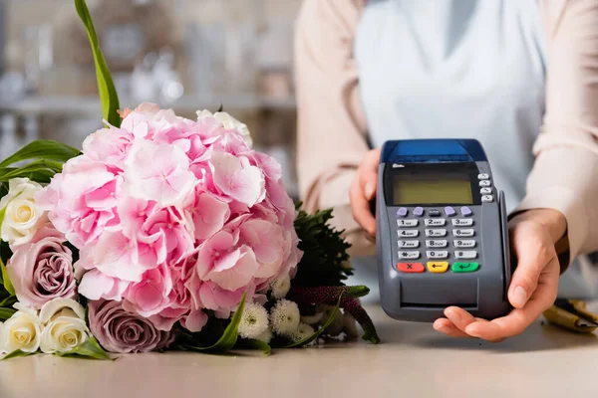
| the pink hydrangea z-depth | 0.956 m. |
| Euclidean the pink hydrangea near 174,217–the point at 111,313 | 0.107 m. |
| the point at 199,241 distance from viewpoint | 0.965 m. |
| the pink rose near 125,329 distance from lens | 0.991 m. |
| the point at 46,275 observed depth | 0.988 m. |
